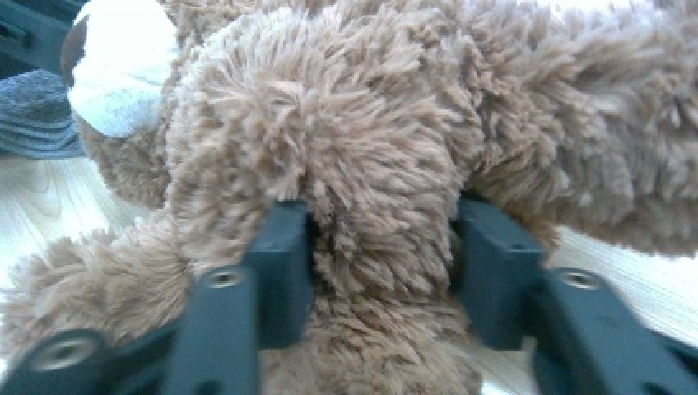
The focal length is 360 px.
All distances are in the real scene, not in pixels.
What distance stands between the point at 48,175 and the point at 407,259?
1.012 feet

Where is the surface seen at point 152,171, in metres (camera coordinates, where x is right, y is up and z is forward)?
(-0.095, 0.012, 0.172)

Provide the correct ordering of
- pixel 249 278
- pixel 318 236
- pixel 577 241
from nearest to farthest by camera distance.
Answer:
pixel 249 278 < pixel 318 236 < pixel 577 241

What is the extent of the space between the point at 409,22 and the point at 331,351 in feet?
0.27

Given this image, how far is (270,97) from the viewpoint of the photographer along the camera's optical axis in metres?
0.09

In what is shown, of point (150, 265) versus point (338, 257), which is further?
point (150, 265)

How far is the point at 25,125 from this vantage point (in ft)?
0.95

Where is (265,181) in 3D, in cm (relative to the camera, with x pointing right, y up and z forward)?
(-2.1, 0.4, 9.3)

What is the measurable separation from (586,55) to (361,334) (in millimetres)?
81

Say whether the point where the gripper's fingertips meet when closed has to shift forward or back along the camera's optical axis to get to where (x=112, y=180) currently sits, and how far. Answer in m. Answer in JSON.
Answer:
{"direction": "forward", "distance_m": 0.067}

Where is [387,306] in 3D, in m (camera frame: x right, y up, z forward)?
(0.009, -0.026, 0.086)

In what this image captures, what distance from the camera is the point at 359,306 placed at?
8.6 cm

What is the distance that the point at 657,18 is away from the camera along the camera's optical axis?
0.08 m

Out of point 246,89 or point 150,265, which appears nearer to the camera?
point 246,89

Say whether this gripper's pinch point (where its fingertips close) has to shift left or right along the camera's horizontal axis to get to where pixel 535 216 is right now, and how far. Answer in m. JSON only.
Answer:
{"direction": "right", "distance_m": 0.041}

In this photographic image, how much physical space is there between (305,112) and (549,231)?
2.82 inches

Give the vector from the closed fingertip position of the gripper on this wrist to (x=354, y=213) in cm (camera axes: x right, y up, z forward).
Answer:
(-0.7, 0.3, -2.8)

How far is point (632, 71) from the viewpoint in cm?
7.7

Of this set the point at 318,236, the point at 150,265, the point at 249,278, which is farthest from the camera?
the point at 150,265

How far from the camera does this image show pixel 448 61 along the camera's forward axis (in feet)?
0.28

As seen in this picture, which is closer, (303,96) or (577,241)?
(303,96)

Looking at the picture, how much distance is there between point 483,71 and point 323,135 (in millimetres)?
41

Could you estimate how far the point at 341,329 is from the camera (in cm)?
8.5

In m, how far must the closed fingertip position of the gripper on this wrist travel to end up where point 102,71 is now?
0.14

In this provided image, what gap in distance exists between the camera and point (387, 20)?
88 mm

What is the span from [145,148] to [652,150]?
186 mm

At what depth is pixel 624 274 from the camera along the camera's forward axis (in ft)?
0.48
